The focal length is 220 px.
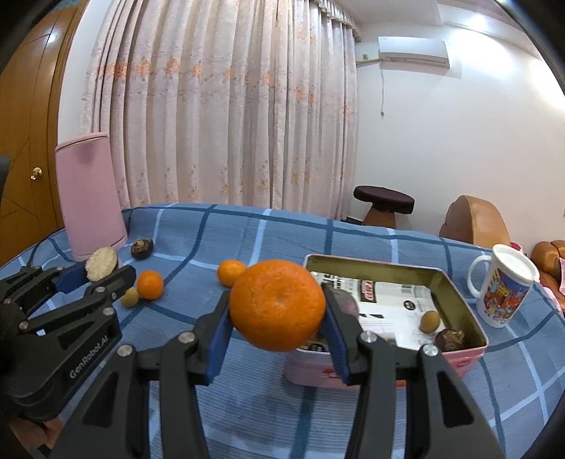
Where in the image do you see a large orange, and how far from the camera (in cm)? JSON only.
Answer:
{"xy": [276, 305], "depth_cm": 9.1}

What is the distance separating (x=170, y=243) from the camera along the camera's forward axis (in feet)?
1.167

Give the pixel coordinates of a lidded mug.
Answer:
(501, 286)

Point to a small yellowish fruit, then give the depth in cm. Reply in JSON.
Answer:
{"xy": [129, 296], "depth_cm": 21.2}

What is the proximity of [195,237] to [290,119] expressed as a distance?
55.83 inches

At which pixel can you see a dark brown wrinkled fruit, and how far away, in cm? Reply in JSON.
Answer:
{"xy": [448, 339], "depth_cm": 15.3}

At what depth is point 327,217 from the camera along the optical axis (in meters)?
2.267

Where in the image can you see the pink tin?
(469, 356)

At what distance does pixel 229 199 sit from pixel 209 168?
256 mm

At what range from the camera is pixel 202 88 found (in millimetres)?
945

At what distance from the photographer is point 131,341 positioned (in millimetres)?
172

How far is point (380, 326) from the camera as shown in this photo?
0.697 ft

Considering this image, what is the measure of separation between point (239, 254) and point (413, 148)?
241.2 centimetres

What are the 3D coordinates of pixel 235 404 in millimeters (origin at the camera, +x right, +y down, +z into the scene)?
(-31, 127, 133)

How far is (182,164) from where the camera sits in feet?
3.396

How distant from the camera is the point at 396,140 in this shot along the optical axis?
1950 millimetres

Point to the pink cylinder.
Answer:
(90, 197)

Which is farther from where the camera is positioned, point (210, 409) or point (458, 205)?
point (458, 205)

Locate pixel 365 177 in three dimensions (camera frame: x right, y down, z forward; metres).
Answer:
(1.071, -0.771, 2.355)

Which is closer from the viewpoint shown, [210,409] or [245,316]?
[245,316]

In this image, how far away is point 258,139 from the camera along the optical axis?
126.8cm

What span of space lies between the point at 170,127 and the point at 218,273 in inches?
37.52

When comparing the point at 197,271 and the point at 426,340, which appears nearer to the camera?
the point at 426,340
